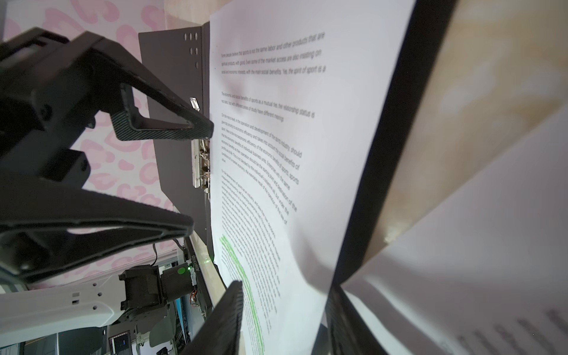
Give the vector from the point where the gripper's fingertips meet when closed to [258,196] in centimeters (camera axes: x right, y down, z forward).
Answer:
(-1.9, -3.6, 6.6)

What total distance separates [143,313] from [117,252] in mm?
363

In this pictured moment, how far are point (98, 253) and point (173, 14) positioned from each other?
399 millimetres

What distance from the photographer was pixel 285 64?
0.11 metres

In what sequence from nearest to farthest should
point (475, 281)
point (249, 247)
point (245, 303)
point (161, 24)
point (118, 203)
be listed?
1. point (475, 281)
2. point (118, 203)
3. point (249, 247)
4. point (245, 303)
5. point (161, 24)

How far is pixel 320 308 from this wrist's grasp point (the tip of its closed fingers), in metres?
0.04

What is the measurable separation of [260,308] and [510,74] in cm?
20.8

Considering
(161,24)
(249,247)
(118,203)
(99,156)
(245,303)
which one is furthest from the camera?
(99,156)

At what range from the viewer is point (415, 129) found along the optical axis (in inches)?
2.71

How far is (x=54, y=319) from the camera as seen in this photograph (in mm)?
274

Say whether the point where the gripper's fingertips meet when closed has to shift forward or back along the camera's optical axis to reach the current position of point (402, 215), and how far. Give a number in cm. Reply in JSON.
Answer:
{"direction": "back", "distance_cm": 1.8}

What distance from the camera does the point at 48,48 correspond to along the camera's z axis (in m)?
0.10

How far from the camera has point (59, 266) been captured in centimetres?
9.6

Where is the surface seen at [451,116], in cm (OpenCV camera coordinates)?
(5.2, -1.8, 6.1)

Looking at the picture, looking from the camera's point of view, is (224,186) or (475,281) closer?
(475,281)

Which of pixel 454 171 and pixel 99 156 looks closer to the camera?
pixel 454 171

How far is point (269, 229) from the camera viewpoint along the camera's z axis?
0.497 feet

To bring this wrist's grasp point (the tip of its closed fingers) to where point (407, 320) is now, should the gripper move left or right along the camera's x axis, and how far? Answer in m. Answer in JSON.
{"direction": "right", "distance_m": 0.051}

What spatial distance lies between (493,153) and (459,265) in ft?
0.11

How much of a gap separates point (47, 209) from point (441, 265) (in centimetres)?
14.1

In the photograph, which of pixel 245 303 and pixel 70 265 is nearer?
pixel 70 265

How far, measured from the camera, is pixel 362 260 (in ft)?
0.31

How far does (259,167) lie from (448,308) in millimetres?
122

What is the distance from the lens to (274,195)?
0.14m

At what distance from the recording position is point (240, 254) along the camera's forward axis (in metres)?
0.21

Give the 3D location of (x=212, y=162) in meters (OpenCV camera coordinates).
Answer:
(-0.087, -0.017, 0.248)

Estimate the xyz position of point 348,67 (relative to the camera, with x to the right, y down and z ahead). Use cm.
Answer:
(2.6, -4.1, 7.9)
